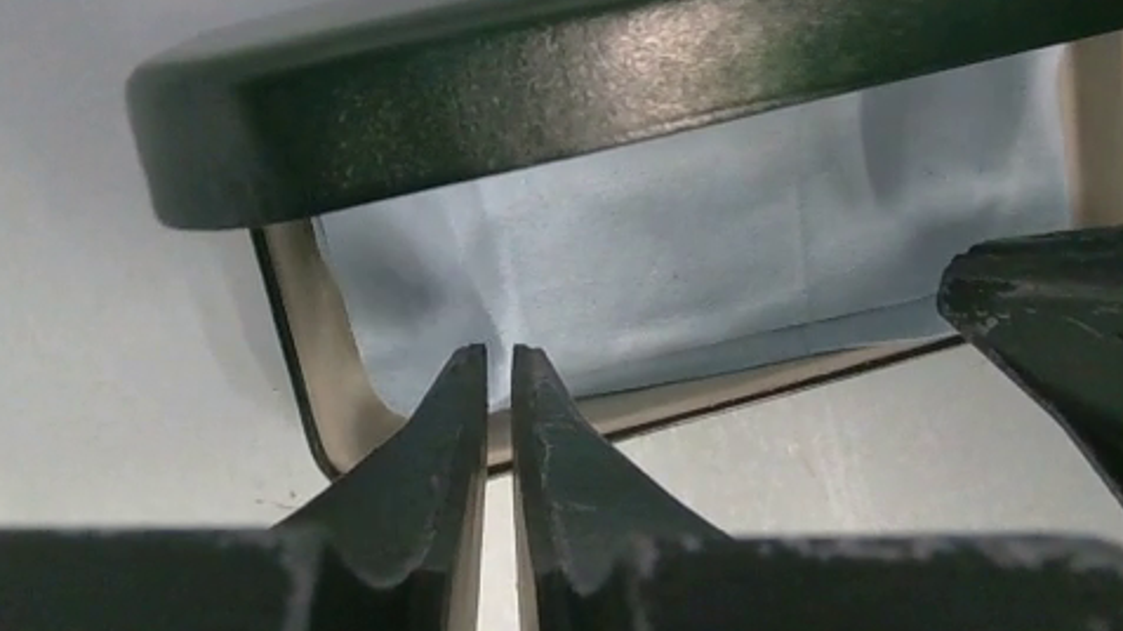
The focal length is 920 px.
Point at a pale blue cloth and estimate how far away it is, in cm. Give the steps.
Pixel: (785, 234)
Edges: (357, 336), (1068, 175)
Size in the image = √((1068 - 357)² + (336 - 175)²) = 729 px
Real size ≈ 14.3 cm
Depth = focal length × real size / size in the image = 920 × 14.3 / 729 = 18.0 cm
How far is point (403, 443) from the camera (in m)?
0.101
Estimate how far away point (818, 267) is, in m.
0.177
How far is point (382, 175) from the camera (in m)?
0.079
